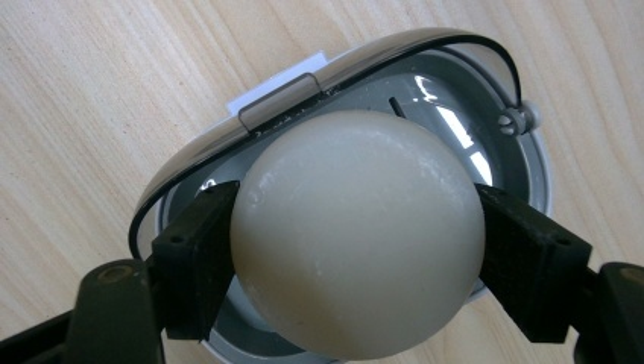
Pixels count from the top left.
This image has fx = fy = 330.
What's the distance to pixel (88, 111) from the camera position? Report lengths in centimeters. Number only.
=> 14.2
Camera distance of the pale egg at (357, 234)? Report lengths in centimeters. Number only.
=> 7.5
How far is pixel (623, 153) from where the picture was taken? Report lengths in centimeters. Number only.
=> 15.5
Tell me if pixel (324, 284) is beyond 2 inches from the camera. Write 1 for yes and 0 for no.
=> 1
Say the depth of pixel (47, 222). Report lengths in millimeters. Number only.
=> 152
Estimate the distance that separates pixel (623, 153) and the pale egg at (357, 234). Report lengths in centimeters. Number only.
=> 15.9
